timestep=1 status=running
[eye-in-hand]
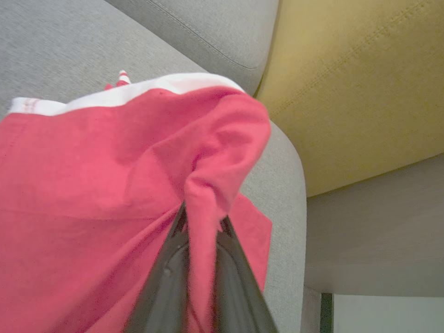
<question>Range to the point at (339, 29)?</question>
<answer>Approx. 39.7 centimeters.</answer>
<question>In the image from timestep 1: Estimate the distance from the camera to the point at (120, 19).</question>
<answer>Approx. 30.8 centimeters.</answer>
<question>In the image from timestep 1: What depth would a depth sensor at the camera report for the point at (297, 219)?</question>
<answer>Approx. 35.0 centimeters.</answer>
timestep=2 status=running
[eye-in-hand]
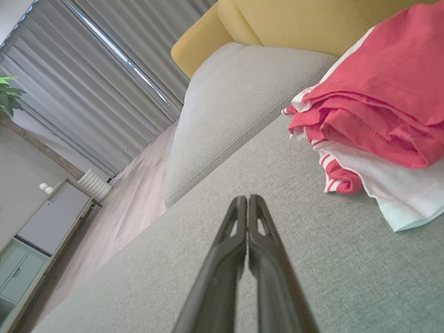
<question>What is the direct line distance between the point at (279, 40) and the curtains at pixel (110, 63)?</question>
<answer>Approx. 296.3 centimeters.</answer>
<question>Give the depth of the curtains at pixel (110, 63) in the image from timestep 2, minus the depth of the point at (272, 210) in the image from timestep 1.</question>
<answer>307.0 centimeters.</answer>
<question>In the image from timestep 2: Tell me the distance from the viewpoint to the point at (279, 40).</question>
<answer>Approx. 102.3 centimeters.</answer>
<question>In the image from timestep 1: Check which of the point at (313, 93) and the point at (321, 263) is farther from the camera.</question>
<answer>The point at (321, 263).</answer>
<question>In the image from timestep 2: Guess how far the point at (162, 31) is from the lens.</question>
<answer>Approx. 324.6 centimeters.</answer>
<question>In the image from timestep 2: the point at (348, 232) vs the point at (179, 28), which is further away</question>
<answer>The point at (179, 28).</answer>
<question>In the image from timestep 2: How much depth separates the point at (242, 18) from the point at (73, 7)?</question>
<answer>Approx. 161.1 centimeters.</answer>
